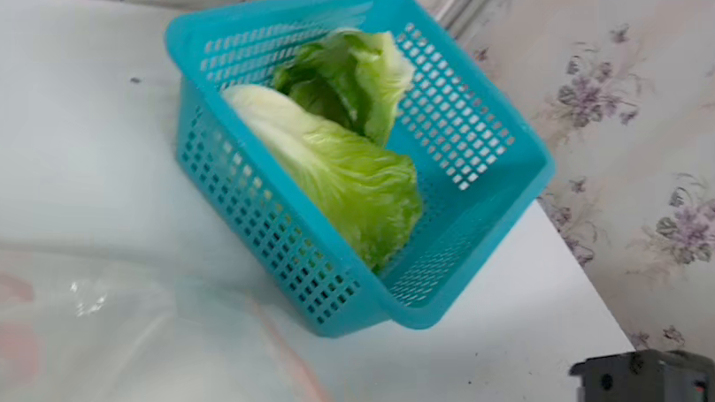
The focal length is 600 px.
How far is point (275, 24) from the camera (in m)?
0.496
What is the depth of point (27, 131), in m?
0.425
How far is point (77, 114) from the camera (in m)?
0.455
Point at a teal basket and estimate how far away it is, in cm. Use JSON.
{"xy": [482, 163], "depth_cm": 65.0}
